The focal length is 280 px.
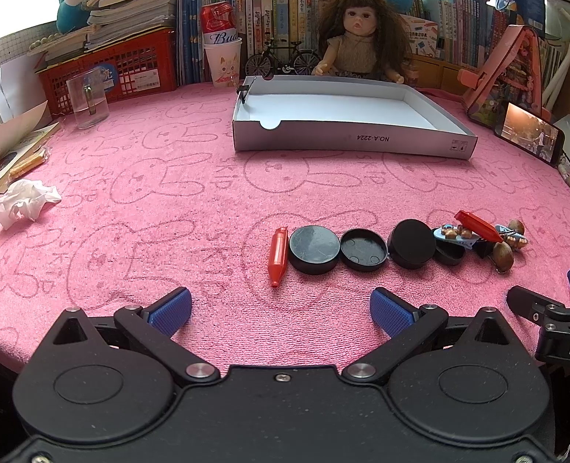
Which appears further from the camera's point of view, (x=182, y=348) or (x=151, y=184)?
(x=151, y=184)

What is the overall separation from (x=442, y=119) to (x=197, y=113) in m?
0.38

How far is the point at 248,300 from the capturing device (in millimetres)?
157

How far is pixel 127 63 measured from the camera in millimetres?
447

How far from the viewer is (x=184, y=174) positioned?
251 millimetres

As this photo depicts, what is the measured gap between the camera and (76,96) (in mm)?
338

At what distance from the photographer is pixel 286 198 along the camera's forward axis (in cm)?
22.5

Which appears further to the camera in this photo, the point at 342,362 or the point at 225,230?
the point at 225,230

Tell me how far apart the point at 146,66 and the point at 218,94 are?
0.689 feet

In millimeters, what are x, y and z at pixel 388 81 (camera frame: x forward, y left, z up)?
(465, -209, 302)

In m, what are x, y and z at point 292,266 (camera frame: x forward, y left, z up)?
(0.176, -0.005, -0.022)

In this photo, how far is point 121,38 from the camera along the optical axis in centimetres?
38.8

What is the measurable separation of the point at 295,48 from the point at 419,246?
0.54 metres

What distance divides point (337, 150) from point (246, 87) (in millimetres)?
178

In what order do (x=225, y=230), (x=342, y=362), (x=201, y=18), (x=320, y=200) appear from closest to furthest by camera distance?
(x=342, y=362)
(x=225, y=230)
(x=320, y=200)
(x=201, y=18)

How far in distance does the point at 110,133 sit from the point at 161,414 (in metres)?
0.43

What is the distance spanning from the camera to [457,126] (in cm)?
31.0

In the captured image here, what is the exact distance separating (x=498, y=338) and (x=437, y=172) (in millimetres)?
244

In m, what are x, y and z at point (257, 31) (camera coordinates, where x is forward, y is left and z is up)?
(0.489, 0.060, 0.445)

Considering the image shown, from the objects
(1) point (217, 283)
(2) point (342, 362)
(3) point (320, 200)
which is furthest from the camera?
(3) point (320, 200)

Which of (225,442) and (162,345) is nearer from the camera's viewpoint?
(225,442)

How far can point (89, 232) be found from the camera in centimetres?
19.2
